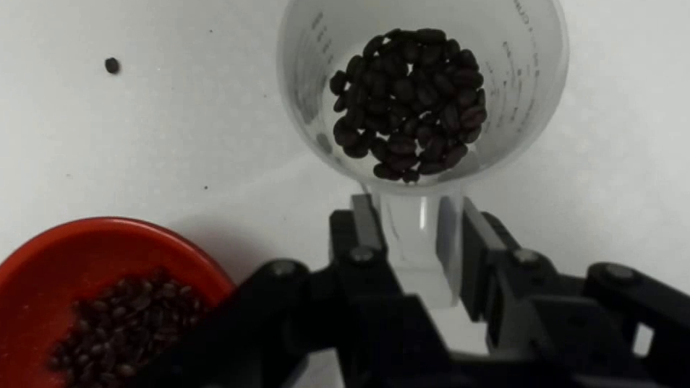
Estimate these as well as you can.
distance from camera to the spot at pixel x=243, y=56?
About 31.0 cm

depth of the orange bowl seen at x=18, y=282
About 26.1 cm

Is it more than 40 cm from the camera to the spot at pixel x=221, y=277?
Nope

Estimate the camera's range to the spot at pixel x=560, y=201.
About 28.8 cm

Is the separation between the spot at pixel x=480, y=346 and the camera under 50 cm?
Yep

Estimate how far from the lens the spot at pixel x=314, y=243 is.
About 30.0 cm

